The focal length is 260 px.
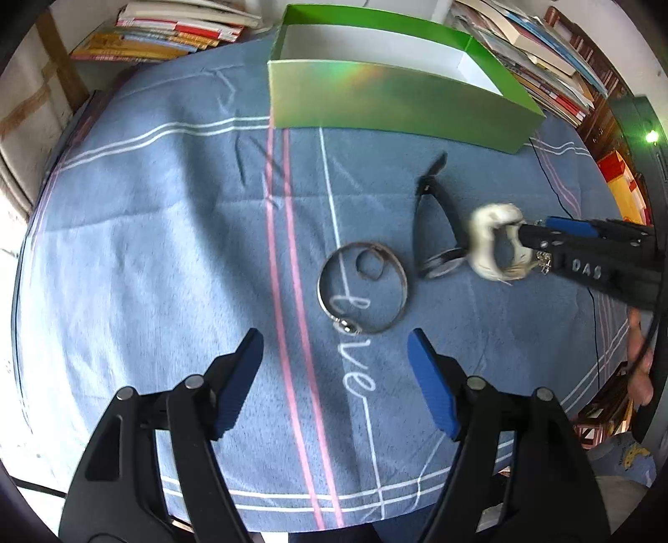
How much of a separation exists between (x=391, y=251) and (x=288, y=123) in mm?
144

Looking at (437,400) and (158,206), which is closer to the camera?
(437,400)

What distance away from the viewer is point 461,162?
218mm

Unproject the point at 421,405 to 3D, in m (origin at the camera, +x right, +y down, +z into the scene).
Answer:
(0.058, 0.094, 0.146)

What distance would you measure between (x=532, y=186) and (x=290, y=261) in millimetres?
283

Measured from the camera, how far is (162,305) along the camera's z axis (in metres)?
0.150

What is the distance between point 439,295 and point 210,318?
157 millimetres

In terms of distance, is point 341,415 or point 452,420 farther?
point 341,415

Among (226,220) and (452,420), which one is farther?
(226,220)

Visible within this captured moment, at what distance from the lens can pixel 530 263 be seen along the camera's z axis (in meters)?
0.176

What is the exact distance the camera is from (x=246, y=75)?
0.236 m

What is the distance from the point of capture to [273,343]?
0.151 m

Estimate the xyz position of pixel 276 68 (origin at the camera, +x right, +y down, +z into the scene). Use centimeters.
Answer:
(-4.2, -14.3, 14.2)

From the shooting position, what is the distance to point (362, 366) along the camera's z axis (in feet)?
0.501

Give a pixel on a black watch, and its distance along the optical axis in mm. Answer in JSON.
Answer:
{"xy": [434, 233], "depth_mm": 188}

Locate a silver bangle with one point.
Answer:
(362, 287)

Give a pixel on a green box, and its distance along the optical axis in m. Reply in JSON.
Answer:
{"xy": [397, 100], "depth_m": 0.179}

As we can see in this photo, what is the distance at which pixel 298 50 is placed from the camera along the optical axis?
25.2cm

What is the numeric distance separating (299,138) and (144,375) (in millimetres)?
229

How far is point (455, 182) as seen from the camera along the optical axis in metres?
0.207
